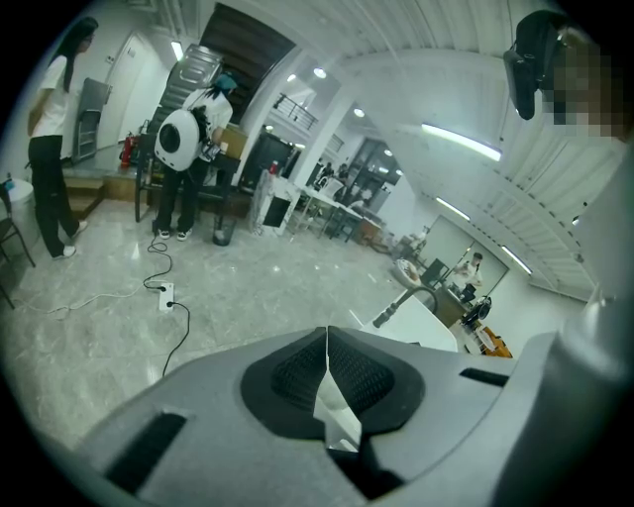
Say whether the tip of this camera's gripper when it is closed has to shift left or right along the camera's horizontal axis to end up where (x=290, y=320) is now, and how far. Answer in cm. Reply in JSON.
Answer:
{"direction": "left", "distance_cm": 26.6}

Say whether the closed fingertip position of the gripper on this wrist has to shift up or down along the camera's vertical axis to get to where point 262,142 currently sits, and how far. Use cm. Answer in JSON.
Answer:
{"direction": "up", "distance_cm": 176.3}

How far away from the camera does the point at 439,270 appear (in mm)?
4330

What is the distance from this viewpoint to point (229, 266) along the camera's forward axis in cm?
126.0

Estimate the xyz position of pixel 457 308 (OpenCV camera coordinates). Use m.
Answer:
(2.027, 0.812, 1.737)

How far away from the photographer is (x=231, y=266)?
127.2 centimetres

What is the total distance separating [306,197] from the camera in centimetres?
274.0

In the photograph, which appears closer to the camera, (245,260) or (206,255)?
(206,255)

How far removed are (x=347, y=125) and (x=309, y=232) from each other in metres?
7.842

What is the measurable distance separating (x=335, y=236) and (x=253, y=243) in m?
2.381

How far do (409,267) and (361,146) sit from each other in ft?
22.294

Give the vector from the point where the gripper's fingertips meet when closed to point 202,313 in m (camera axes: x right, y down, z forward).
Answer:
(-0.801, 0.337, 0.693)

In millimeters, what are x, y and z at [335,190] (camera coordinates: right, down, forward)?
(292, -1444, 3217)

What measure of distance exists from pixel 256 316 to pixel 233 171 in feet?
4.560

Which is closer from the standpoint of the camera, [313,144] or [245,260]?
[245,260]

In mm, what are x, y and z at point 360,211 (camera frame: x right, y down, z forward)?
(1544, -1774, 5915)

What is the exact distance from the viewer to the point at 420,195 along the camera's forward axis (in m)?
5.011

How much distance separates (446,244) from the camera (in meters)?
4.554

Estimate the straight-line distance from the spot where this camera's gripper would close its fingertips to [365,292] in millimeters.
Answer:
2217

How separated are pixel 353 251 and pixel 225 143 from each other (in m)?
3.133

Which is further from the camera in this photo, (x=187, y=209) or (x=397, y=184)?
(x=397, y=184)

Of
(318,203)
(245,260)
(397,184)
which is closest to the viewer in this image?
(245,260)

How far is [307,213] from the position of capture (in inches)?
124.66

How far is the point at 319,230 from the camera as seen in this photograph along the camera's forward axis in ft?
11.514

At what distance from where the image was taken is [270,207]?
6.012 ft

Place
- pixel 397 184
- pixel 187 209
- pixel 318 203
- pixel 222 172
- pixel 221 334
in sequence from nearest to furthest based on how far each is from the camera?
pixel 221 334
pixel 187 209
pixel 222 172
pixel 318 203
pixel 397 184

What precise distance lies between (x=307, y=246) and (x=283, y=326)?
1.570 m
